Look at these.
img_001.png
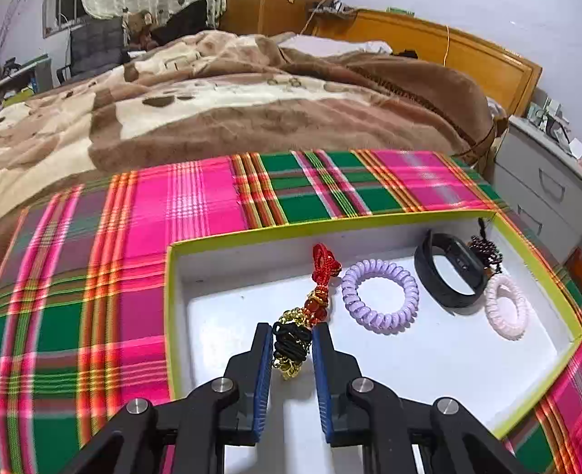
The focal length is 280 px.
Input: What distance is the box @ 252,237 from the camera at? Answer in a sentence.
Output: It's about 162 mm away.
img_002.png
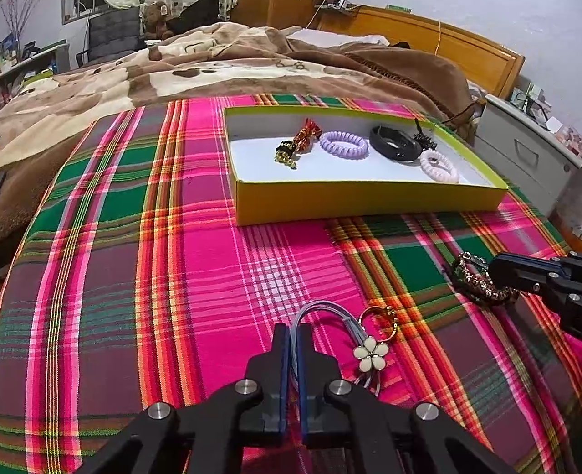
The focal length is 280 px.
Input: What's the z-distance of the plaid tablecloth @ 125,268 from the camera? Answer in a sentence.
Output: The depth is 149 mm.
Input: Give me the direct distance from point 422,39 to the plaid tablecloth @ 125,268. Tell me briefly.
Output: Estimated: 1671 mm.
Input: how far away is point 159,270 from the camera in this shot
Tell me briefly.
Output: Close to 151 mm.
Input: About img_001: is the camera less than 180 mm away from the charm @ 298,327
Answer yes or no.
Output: yes
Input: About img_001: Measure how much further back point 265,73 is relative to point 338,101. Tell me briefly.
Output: Something like 166 mm.
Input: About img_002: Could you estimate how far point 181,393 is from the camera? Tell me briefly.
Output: About 105 mm from the camera.
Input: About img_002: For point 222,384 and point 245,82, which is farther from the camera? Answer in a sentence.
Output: Point 245,82 sits farther back.
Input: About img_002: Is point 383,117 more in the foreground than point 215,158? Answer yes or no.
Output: no
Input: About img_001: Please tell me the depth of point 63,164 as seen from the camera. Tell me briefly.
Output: Roughly 361 mm from the viewpoint.
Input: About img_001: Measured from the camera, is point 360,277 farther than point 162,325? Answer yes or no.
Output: yes
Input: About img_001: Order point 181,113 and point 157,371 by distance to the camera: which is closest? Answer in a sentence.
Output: I'd say point 157,371.
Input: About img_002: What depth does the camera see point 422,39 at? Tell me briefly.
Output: Depth: 1117 mm.
